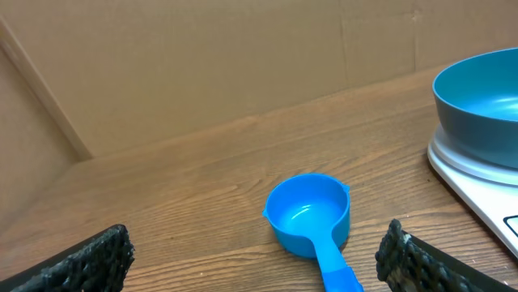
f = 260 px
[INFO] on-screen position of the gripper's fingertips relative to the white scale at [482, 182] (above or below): Below
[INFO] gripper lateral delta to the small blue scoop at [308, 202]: Right 5.9 cm
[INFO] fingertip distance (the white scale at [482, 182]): 27.4 cm
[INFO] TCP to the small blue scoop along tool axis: 18.2 cm
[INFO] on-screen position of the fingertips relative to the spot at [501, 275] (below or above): Above
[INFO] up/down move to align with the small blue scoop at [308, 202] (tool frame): Down 12.6 cm
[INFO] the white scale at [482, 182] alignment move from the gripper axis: Right 22.0 cm, then down 7.2 cm
